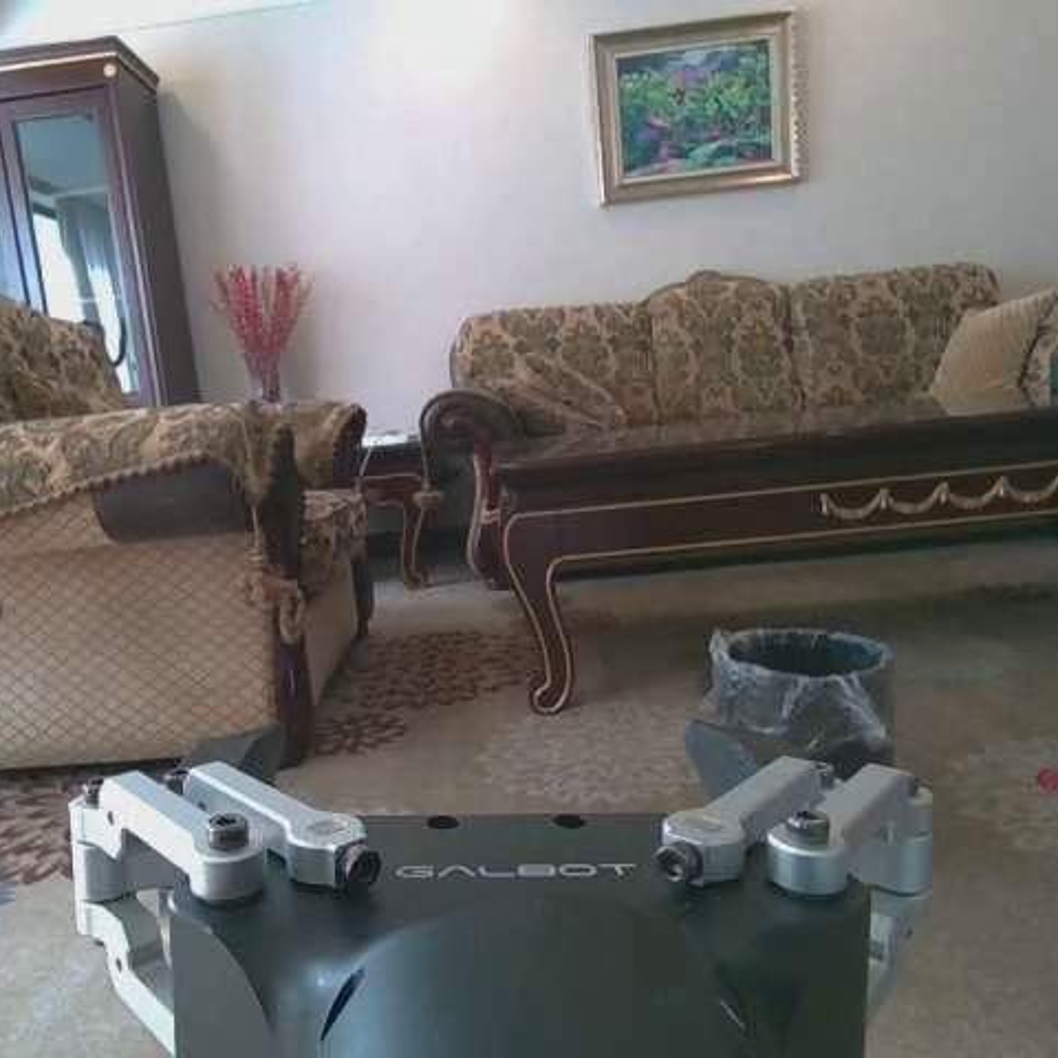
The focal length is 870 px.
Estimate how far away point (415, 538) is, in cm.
290.6
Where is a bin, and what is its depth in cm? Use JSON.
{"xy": [801, 688], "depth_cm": 103.0}
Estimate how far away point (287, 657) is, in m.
1.553
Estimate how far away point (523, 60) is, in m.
3.418
